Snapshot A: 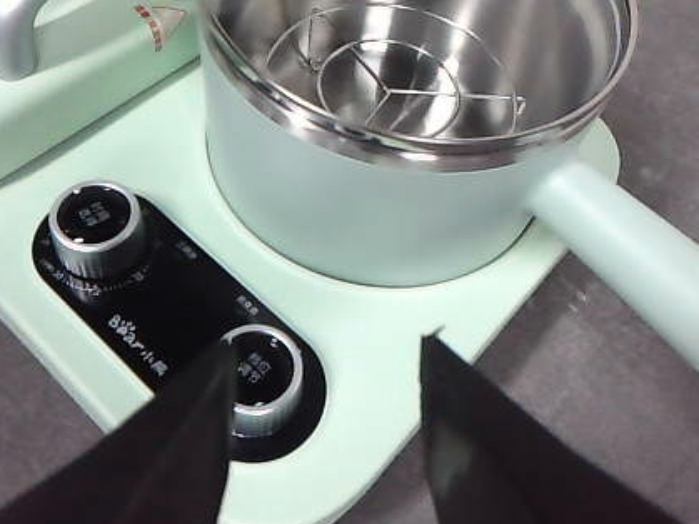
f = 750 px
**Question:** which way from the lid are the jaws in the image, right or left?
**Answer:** left

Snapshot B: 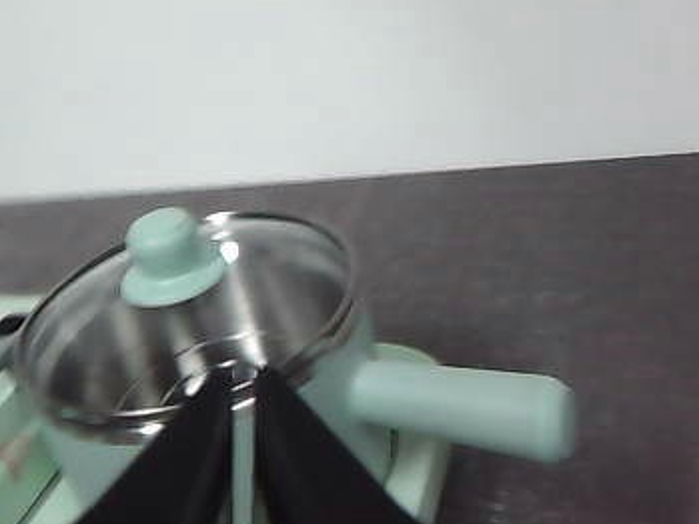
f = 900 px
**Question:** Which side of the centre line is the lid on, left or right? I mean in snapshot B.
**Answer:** left

